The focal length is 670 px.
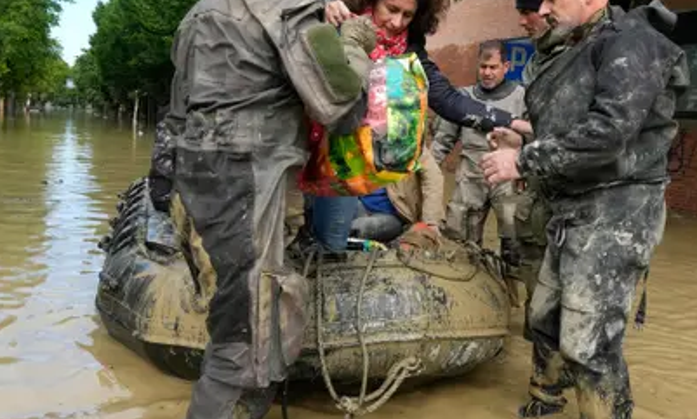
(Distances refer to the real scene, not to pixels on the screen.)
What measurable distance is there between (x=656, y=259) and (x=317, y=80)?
6036 millimetres

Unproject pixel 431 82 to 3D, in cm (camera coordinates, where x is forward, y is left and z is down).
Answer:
(348, -44, -66)

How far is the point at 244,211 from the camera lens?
222cm

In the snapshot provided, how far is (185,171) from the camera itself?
2302 millimetres

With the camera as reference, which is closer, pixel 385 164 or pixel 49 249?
pixel 385 164

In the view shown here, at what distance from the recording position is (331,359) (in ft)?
9.59

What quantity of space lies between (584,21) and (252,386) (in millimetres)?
1900

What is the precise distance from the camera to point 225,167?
2.23 metres

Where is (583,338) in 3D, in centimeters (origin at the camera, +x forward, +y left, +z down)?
(258, -91, 50)

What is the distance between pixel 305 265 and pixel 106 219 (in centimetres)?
561

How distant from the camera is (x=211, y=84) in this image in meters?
2.26

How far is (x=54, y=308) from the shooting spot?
14.7 ft

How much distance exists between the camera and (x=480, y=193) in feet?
15.9

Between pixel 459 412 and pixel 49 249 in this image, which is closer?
pixel 459 412

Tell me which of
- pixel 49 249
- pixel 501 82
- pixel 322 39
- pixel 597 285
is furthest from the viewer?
pixel 49 249

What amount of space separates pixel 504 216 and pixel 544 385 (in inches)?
59.6

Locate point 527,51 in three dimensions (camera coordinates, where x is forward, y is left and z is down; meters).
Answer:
(14.15, -3.82, -3.38)

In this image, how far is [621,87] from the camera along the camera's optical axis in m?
2.44

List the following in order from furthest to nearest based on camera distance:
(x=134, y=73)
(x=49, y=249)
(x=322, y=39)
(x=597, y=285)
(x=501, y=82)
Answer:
(x=134, y=73) > (x=49, y=249) > (x=501, y=82) > (x=597, y=285) > (x=322, y=39)

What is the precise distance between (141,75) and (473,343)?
3616 centimetres

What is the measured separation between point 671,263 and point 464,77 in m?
11.1

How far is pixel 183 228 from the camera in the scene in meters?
2.41

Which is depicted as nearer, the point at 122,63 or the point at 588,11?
the point at 588,11
